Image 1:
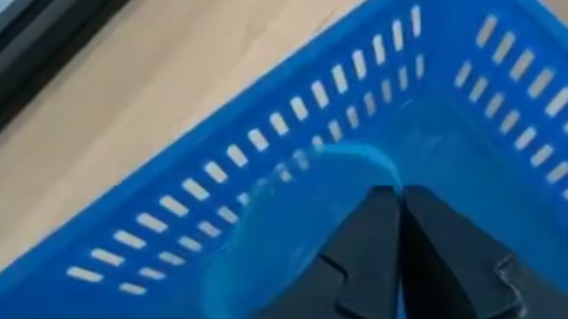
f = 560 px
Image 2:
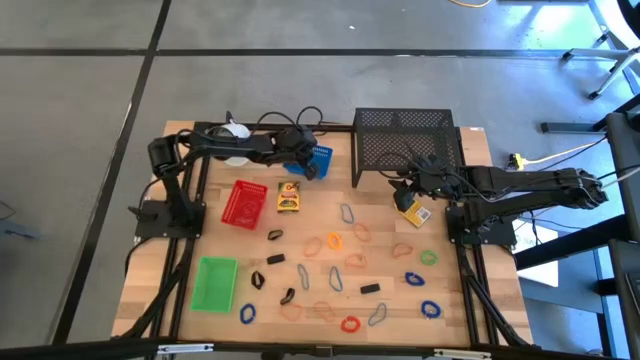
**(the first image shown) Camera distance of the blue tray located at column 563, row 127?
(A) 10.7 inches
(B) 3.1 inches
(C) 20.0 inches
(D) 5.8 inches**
(D)

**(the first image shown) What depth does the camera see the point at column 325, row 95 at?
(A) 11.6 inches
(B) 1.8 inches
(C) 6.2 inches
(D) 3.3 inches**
(C)

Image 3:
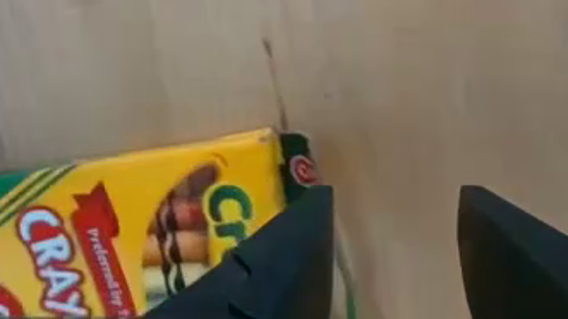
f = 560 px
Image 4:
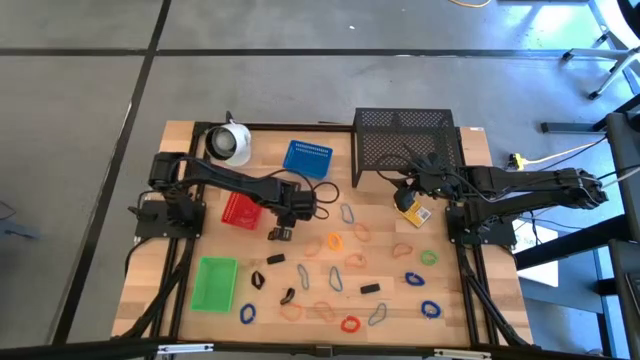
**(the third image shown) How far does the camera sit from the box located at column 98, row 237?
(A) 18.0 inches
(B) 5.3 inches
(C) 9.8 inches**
(B)

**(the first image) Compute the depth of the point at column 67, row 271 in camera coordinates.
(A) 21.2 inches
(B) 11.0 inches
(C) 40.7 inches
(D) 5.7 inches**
(D)

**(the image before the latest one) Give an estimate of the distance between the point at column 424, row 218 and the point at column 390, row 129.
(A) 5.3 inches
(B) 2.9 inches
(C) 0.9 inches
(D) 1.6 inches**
(C)

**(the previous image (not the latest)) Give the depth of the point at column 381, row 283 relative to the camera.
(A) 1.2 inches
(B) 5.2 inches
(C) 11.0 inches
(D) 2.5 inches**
(B)

